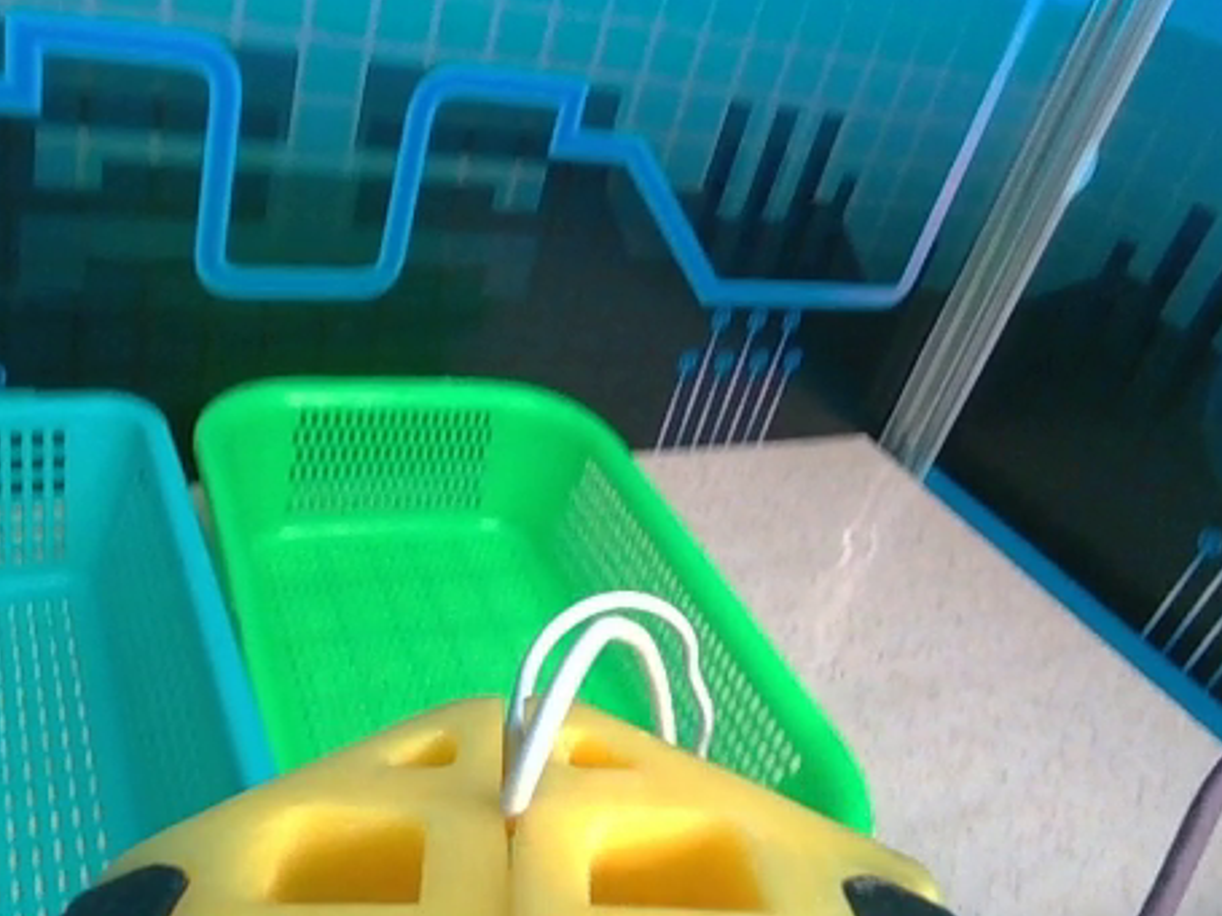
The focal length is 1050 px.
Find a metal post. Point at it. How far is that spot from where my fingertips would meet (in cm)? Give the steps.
Where the fingertips would meet: pixel (513, 758), depth ≈ 9.3 cm
Metal post: pixel (1081, 92), depth ≈ 82.1 cm
Forward = object depth - fingertip depth = 82.1 - 9.3 = 72.8 cm
Right of the fingertips ≈ 45.9 cm
Down from the fingertips ≈ -25.7 cm
Total distance = √(forward² + right² + down²) = √(72.8² + 45.9² + (-25.7)²) = 89.8 cm
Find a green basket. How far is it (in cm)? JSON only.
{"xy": [406, 525], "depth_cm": 69.4}
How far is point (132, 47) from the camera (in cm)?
54.1
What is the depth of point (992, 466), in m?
0.93
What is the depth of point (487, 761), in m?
0.08
